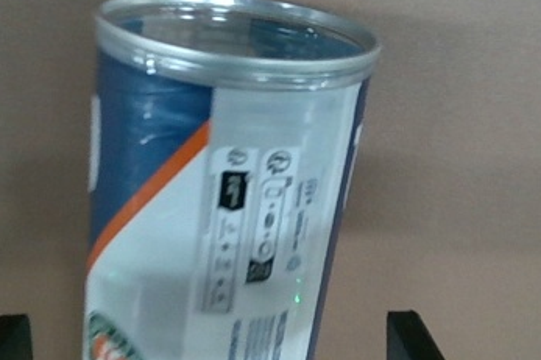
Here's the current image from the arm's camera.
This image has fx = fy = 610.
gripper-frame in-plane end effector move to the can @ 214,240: Right by 0.1 inches, up by 1.1 inches
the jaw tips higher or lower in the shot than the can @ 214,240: Lower
